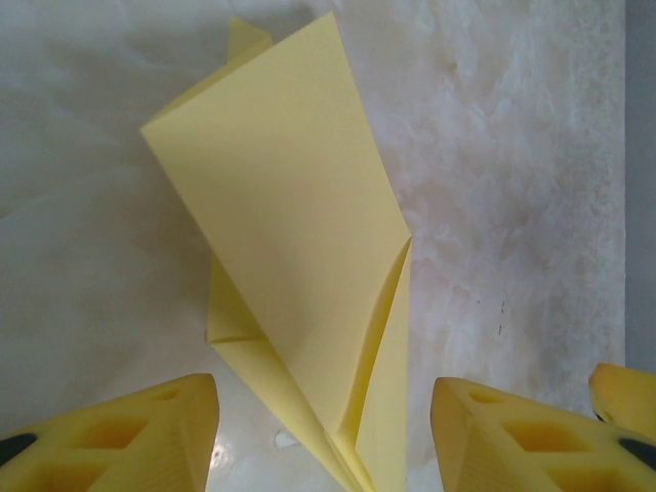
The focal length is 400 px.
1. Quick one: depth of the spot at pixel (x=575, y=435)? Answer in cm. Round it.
7 centimetres
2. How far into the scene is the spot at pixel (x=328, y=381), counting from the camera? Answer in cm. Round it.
12 centimetres
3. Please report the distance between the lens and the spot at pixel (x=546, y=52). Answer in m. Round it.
0.30 metres
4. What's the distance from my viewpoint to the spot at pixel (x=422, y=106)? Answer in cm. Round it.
19 centimetres
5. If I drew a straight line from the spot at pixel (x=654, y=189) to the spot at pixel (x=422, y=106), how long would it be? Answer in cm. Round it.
49 centimetres
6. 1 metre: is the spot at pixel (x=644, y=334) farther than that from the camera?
No
